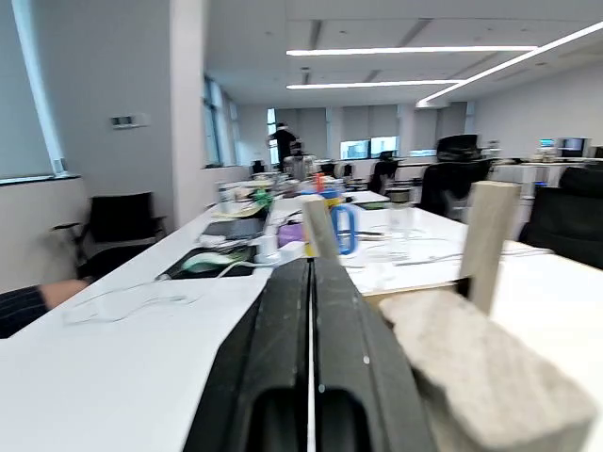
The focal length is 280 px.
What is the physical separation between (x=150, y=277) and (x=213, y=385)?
771mm

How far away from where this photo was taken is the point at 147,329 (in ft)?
1.604

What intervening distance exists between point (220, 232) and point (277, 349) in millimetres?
1097

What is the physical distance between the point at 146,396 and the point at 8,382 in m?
0.207

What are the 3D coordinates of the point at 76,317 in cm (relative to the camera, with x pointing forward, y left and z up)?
(53.7, 43.4, -13.4)

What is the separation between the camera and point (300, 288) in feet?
0.248

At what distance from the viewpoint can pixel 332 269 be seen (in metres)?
0.084

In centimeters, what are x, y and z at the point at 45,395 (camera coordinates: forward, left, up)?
(34.8, 32.4, -18.5)

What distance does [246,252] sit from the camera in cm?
85.6

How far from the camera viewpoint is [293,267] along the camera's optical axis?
0.087m

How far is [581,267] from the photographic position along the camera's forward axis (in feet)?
2.082

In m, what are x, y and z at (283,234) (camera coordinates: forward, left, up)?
(0.805, 0.069, 0.032)

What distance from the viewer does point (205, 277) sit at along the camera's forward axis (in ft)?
2.314

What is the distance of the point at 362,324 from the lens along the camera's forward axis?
0.207ft

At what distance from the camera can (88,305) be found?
0.584m

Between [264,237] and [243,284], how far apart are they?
15.1 centimetres

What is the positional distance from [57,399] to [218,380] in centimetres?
43.5
